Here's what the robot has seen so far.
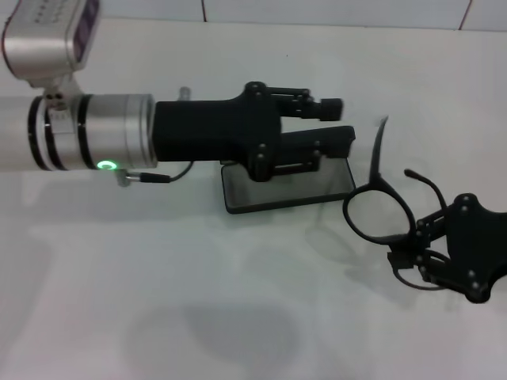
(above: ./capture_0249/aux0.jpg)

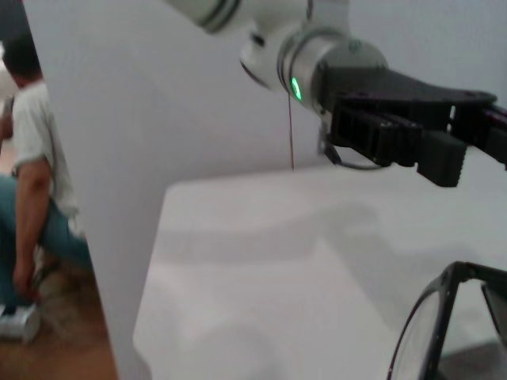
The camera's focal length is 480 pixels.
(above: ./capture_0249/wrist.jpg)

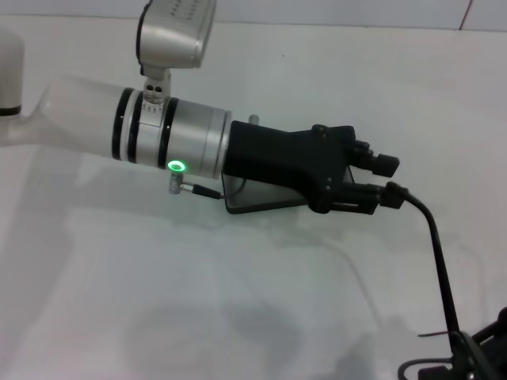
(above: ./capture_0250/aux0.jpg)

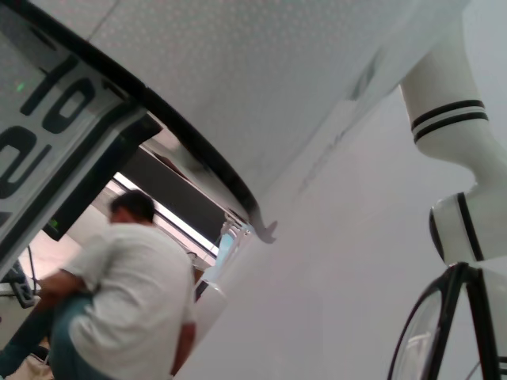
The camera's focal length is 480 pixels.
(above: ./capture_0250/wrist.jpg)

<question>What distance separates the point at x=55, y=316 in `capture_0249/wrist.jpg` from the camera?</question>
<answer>About 58.5 inches.</answer>
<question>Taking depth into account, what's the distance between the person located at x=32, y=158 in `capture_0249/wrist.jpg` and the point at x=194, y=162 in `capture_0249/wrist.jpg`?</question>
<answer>About 30.3 inches.</answer>
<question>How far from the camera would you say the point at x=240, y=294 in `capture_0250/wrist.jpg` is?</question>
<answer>About 31.5 inches.</answer>
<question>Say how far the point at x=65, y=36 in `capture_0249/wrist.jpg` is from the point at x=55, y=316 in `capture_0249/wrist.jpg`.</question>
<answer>About 42.0 inches.</answer>
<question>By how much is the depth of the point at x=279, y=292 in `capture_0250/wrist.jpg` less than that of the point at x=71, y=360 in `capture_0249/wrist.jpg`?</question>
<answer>21.2 inches.</answer>
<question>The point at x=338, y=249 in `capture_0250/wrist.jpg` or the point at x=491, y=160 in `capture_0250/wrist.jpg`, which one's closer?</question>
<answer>The point at x=491, y=160 in `capture_0250/wrist.jpg`.</answer>
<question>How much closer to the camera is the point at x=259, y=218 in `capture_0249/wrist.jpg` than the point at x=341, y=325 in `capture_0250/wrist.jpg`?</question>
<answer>6.8 inches.</answer>
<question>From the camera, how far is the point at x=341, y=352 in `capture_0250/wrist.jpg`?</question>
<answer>About 29.5 inches.</answer>
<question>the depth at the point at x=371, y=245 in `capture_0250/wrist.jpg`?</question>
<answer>About 30.8 inches.</answer>
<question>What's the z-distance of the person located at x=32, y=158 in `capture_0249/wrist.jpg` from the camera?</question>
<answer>About 51.9 inches.</answer>
